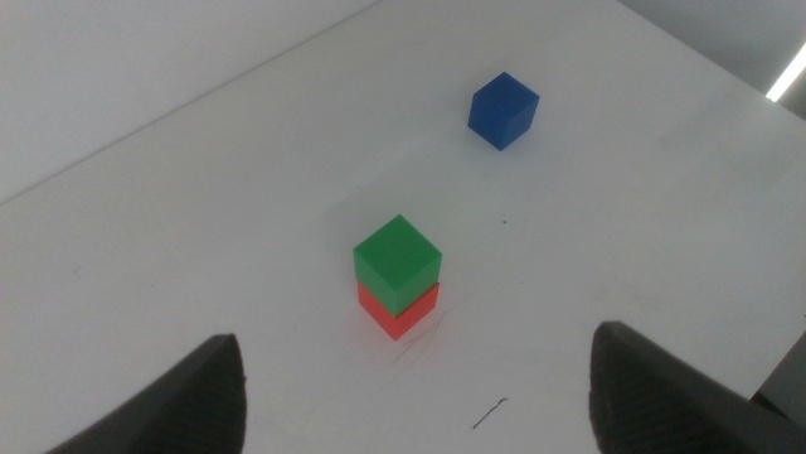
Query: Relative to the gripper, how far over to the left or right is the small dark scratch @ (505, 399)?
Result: About 8 centimeters right.
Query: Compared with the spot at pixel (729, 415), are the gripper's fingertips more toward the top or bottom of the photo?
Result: The gripper's fingertips are nearer the top of the photo than the spot at pixel (729, 415).
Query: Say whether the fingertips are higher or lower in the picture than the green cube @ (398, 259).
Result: In the picture, the fingertips appear lower than the green cube @ (398, 259).
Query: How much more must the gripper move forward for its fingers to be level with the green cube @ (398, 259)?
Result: Looks like 29 centimeters.
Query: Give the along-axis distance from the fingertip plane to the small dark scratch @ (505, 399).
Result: 30 centimeters or so.
